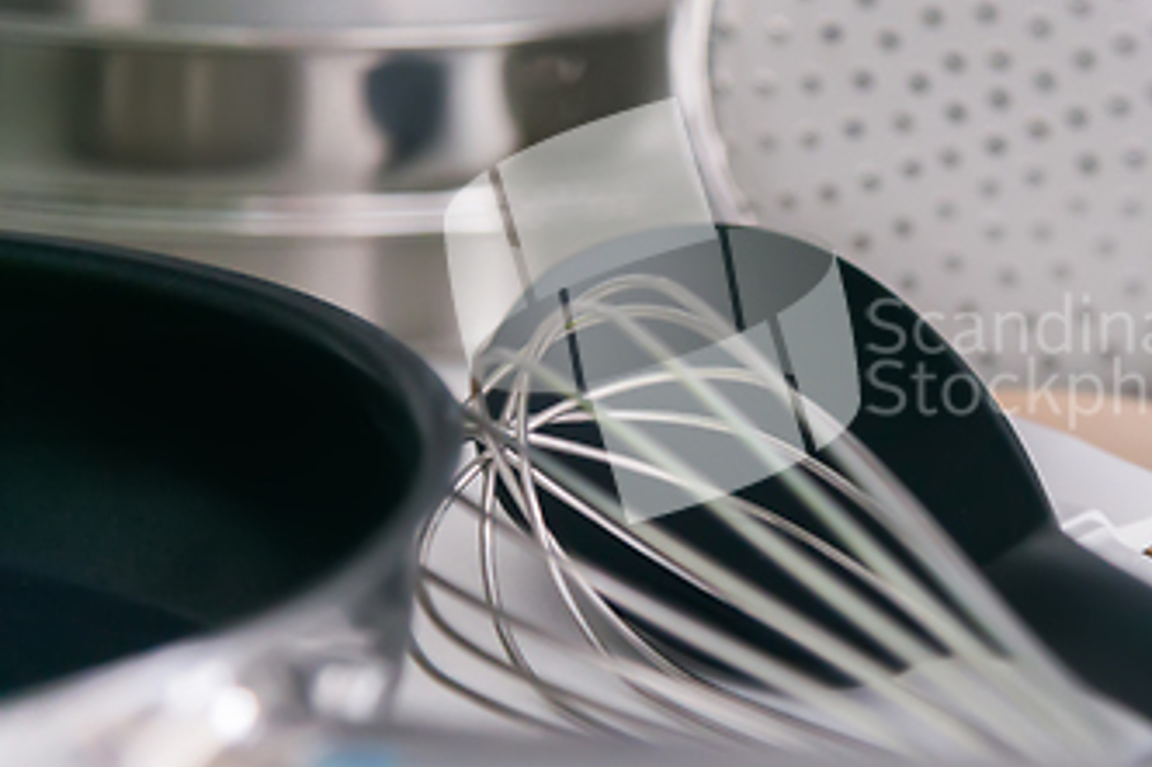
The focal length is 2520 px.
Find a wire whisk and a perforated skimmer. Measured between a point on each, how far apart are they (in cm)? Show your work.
Wire whisk: pixel (720, 553), depth ≈ 37.9 cm
Perforated skimmer: pixel (1021, 85), depth ≈ 44.6 cm
Offset across the image ≈ 9.1 cm
Depth offset = 44.6 − 37.9 = 6.7 cm
Total distance = √(offset across the image² + depth offset²) = √(9.1² + 6.7²) = 11.3 cm
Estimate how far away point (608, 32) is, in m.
0.442
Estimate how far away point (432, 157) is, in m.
0.427
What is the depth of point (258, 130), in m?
0.420
